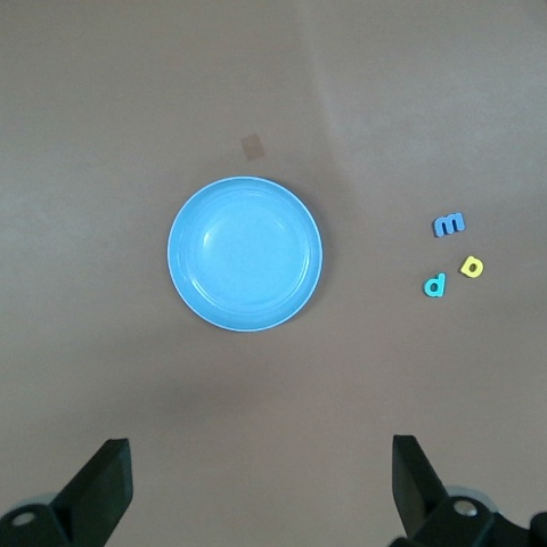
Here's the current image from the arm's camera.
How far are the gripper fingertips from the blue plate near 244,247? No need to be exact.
Around 43cm to the blue plate near 244,247.
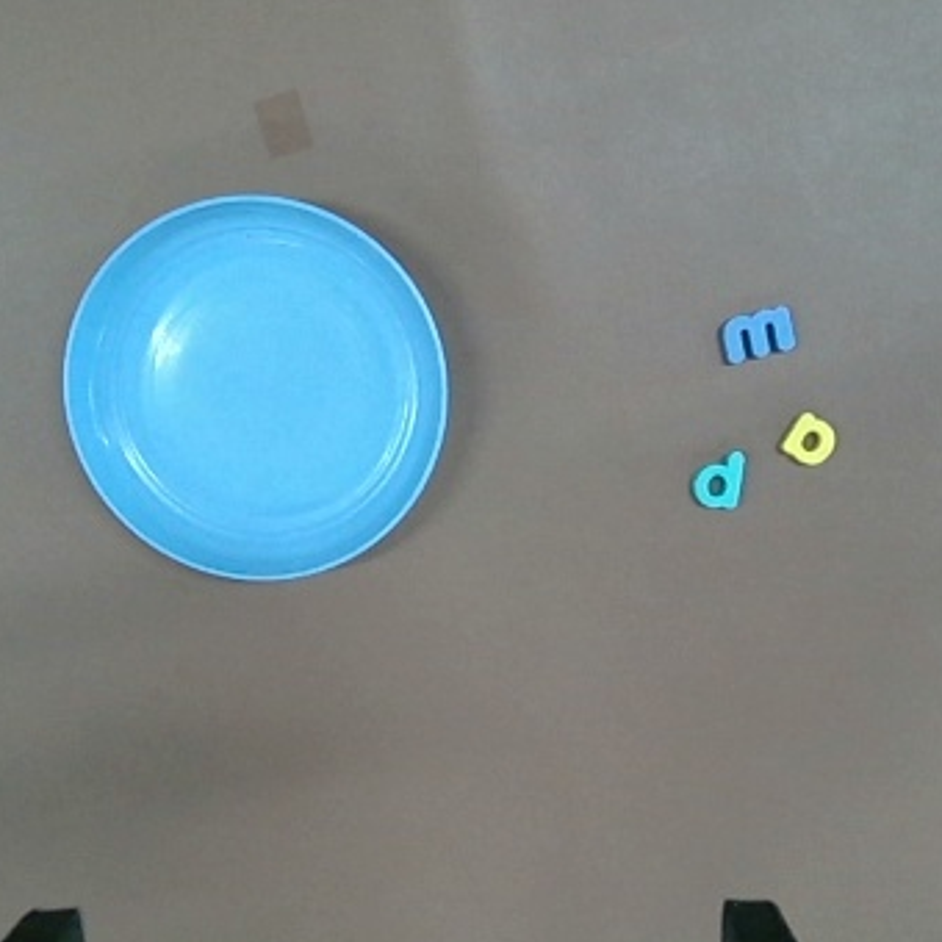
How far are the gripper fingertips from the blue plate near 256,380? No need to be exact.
Around 44cm to the blue plate near 256,380.
